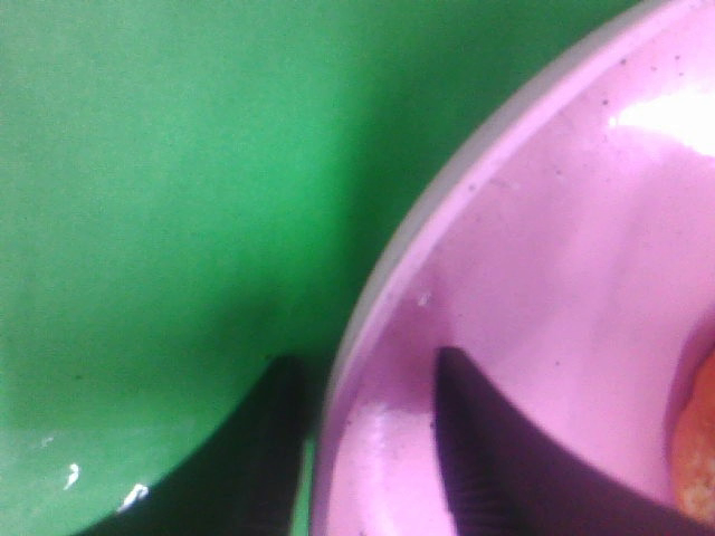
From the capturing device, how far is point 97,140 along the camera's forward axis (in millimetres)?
91

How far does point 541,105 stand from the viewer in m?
0.103

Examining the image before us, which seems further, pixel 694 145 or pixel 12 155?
pixel 694 145

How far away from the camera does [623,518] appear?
0.216ft

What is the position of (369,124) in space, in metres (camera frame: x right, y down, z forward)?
(0.002, -0.022, 0.100)

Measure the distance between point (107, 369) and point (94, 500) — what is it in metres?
0.030

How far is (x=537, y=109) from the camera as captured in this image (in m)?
0.103

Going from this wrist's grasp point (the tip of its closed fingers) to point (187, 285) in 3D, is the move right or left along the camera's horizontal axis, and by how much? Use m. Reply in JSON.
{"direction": "left", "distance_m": 0.031}

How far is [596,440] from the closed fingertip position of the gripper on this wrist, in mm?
59

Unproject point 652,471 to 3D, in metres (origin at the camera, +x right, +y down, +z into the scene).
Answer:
(0.074, 0.056, 0.141)

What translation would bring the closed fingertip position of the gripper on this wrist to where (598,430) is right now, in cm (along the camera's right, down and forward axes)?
(5.6, 1.1, 1.1)

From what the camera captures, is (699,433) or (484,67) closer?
(484,67)

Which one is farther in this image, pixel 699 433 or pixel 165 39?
pixel 699 433

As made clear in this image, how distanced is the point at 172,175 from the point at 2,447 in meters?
0.062

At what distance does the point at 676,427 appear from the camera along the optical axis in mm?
137

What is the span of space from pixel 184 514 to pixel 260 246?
5.1 centimetres

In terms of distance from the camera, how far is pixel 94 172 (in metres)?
0.093

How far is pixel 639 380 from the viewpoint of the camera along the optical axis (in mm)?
130

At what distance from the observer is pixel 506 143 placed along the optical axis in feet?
0.339

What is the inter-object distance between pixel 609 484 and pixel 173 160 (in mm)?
82

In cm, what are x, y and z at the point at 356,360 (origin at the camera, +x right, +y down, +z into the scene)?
(0.0, 2.1, 10.4)

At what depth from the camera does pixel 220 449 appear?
77 millimetres

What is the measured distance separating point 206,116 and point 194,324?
39 mm

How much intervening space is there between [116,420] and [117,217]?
1.62 inches
